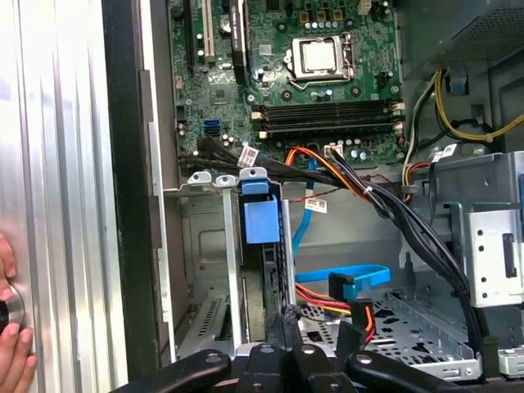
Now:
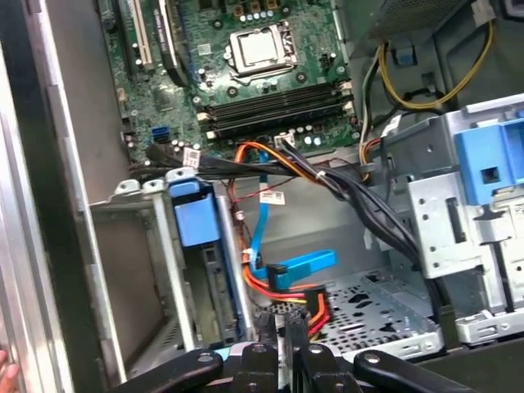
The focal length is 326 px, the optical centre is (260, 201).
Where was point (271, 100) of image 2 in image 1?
[324, 109]
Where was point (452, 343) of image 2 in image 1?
[491, 372]
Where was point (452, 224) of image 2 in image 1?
[505, 259]
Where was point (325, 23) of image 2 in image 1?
[386, 41]
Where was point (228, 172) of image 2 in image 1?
[278, 174]
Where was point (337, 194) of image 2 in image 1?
[382, 211]
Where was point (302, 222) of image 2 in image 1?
[334, 231]
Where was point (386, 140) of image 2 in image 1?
[437, 166]
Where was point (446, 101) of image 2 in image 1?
[497, 136]
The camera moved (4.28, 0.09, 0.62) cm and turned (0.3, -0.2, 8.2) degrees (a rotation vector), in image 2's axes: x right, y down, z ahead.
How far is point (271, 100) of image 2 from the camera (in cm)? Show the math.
In image 1: (324, 109)
Lens distortion: small
Corrected for the turn = (324, 109) rotated by (-0.3, 0.2, -8.2) degrees = (311, 103)
Disparity in x = 311 - 271 = 40 px
Pixels from centre = 311 - 260 = 51 px
Depth = (focal length · move right - pixels from centre · move ahead) / disparity = (326 · 4.28 - 51 · 0.62) / 40 = (1395.28 - 31.62) / 40 = 1363.66 / 40 = 34.1 cm
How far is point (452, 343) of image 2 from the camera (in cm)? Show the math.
In image 1: (491, 372)
Lens distortion: small
Corrected for the turn = (491, 372) rotated by (-0.3, 0.2, -8.2) degrees = (516, 340)
Disparity in x = 516 - 452 = 64 px
Pixels from centre = 516 - 260 = 256 px
Depth = (focal length · move right - pixels from centre · move ahead) / disparity = (326 · 4.28 - 256 · 0.62) / 64 = (1395.28 - 158.72) / 64 = 1236.56 / 64 = 19.3 cm
